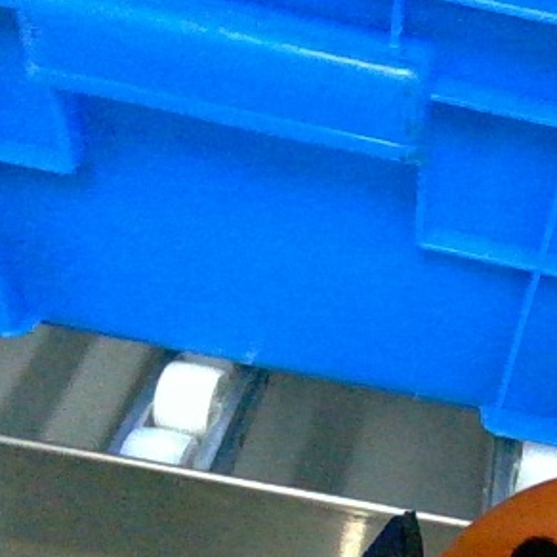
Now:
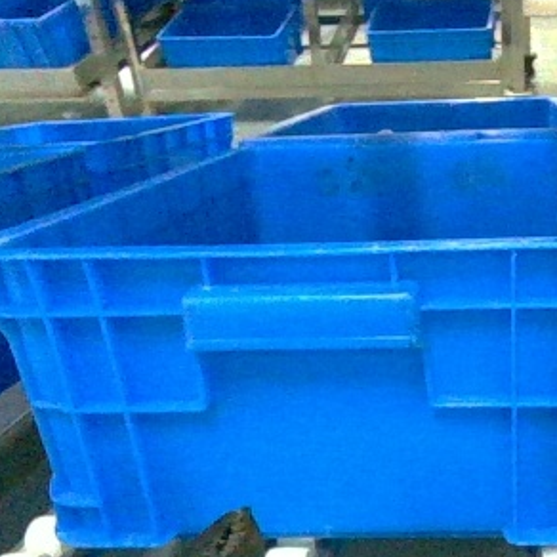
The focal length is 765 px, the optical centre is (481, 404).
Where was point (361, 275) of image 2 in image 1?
[341, 15]
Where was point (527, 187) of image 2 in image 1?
out of view
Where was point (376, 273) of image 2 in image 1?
[367, 15]
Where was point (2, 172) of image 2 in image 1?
out of view
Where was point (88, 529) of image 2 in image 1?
out of view
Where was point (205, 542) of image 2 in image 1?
on the gripper
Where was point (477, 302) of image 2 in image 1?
[524, 108]
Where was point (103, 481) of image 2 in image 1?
out of view
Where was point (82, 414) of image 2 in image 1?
out of view
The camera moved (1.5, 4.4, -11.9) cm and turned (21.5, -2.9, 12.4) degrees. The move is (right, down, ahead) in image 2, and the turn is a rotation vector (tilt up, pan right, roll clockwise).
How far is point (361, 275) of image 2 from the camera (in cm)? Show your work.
Match in image 1: (341, 15)
Lens distortion: small
Without the rotation = (341, 15) rotated by (-21.5, 2.9, -12.4) degrees = (350, 361)
Disparity in y = 361 − 275 = 86 px
Pixels from centre = 361 − 404 = -43 px
Depth = (focal length × move down − pixels from centre × move ahead) / disparity = (765 × 4.4 − (-43) × (-11.9)) / 86 = (3366 − 511.7) / 86 = 2854.3 / 86 = 33.2 cm
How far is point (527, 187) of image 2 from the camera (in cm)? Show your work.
Match in image 1: out of view, so can't triangulate
Depth ≈ 72.5 cm
